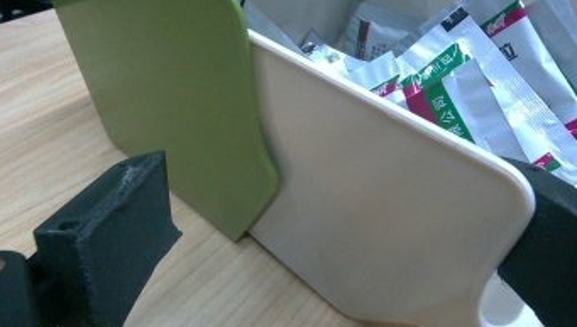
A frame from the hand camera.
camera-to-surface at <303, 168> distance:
106 millimeters.
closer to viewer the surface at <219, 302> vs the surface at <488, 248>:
The surface at <488, 248>.
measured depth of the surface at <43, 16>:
372 millimeters.
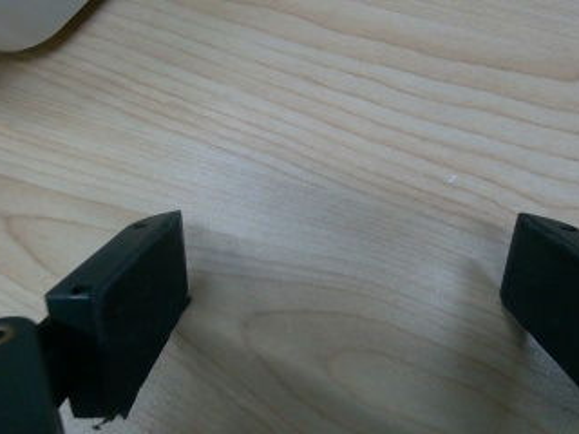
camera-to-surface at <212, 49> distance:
144 millimeters.
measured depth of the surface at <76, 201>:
116 millimeters.
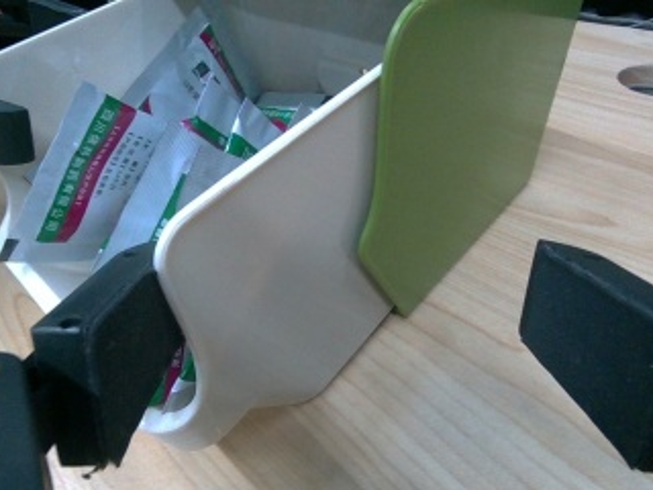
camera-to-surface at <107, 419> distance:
61 millimeters.
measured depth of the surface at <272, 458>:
156 millimeters.
